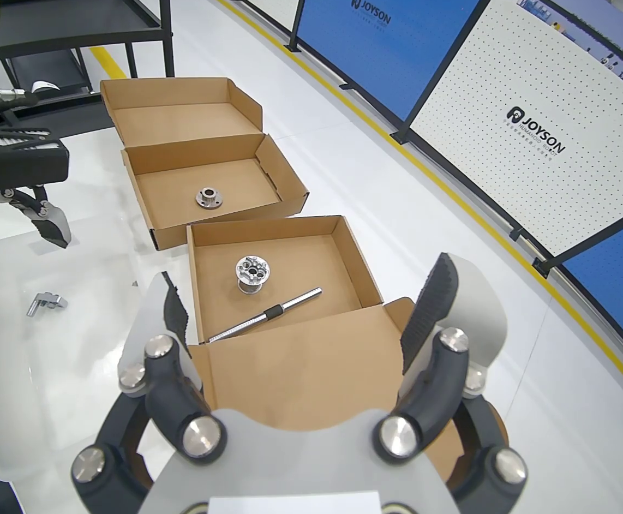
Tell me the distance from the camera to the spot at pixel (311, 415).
13.8 inches.
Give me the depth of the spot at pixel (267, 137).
23.8 inches.
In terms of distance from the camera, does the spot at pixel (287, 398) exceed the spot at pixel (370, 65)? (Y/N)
N.
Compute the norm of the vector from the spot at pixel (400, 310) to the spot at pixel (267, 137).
18.7 inches.
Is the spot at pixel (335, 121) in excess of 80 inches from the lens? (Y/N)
N.
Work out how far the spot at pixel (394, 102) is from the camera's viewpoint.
70.9 inches.
